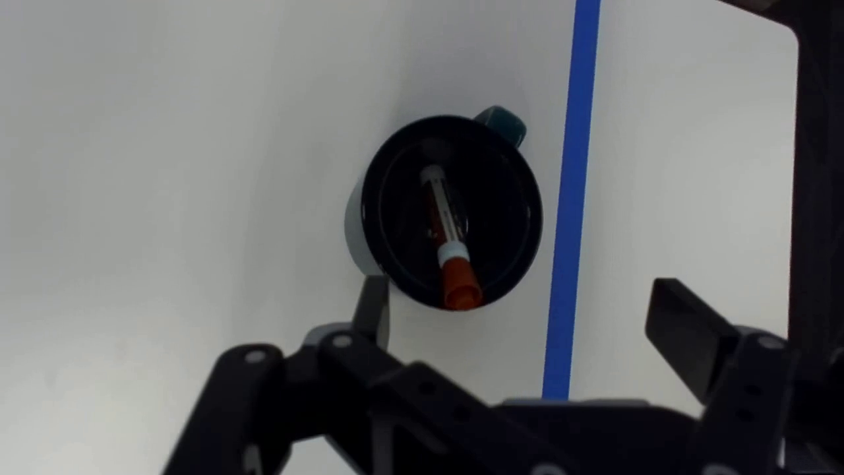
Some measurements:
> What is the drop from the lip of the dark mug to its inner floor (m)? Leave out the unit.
0.077
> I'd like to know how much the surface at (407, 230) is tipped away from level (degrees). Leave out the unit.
3
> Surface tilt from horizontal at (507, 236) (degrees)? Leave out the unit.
85
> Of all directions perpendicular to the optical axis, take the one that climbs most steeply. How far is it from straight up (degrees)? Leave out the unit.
72
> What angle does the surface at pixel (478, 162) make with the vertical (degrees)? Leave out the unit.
8
